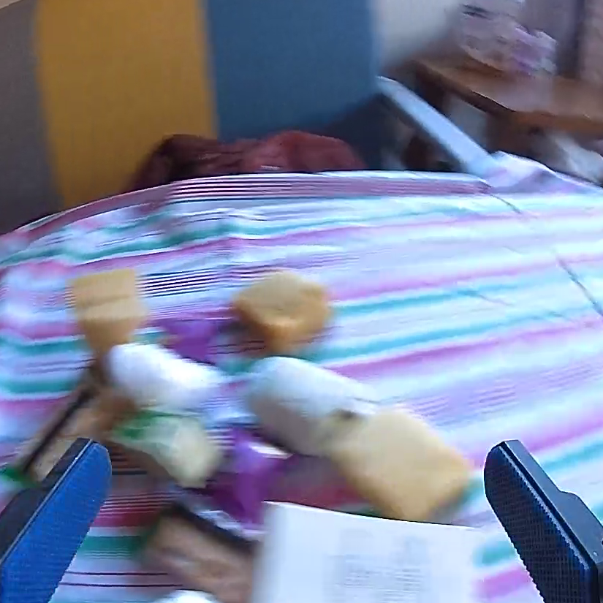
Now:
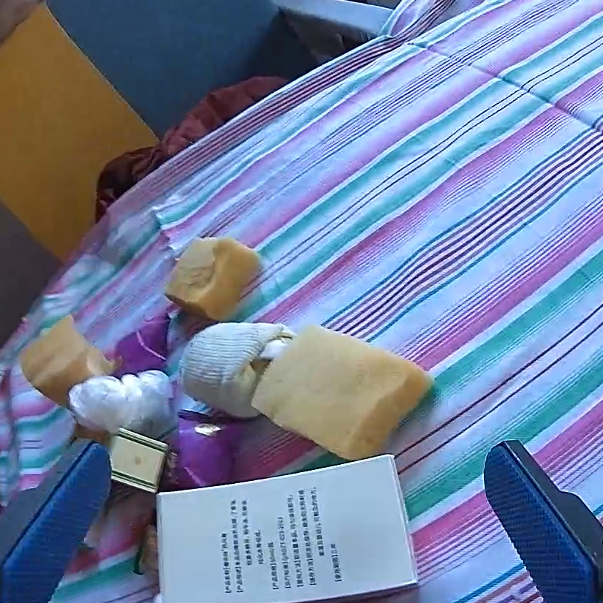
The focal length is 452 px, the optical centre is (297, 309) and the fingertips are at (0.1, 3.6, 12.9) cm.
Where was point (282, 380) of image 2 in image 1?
[366, 438]
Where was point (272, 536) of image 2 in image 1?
[373, 566]
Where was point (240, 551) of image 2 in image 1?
[342, 572]
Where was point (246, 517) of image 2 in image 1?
[351, 545]
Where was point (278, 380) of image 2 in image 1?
[363, 437]
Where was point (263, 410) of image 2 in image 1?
[334, 455]
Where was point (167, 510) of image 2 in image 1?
[293, 523]
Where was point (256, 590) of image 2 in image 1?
out of view
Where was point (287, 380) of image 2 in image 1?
[371, 440]
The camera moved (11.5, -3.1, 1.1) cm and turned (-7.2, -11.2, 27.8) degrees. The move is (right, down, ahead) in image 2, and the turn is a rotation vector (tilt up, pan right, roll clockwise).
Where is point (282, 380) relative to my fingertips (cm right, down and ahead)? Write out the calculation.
Match in image 1: (366, 438)
Lens distortion: small
Without the rotation = (366, 438) rotated by (7.2, 11.2, -27.8) degrees = (496, 316)
Shift in x = 496 − 282 = 214 px
Pixels from centre = 496 − 297 = 199 px
Depth = (focal length × move right − pixels from centre × move ahead) / shift = (452 × 11.5 − 199 × 1.1) / 214 = (5198 − 218.9) / 214 = 4979.1 / 214 = 23.3 cm
Right of the camera = (x − centre x) × depth / focal length = (282 − 297) × 23.3 / 452 = -0.8 cm
Down from the camera = (y − centre y) × depth / focal length = (380 − 309) × 23.3 / 452 = 3.7 cm
From the fingertips = (right, down, depth) − fingertips = (-0.8, 3.7, 23.3) − (0.1, 3.6, 12.9) = (-0.9, 0.1, 10.4) cm
Is that point where the fingertips would close? no
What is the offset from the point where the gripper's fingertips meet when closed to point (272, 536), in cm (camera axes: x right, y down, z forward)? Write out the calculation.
Match in image 1: (373, 566)
Lens distortion: too large to triangulate
Depth ≈ 14.9 cm
Right of the camera ≈ -0.9 cm
Down from the camera ≈ 8.2 cm
From the fingertips = (right, down, depth) − fingertips = (-0.9, 8.2, 14.9) − (0.1, 3.6, 12.9) = (-1.0, 4.6, 2.0) cm
Is that point where the fingertips would close? no
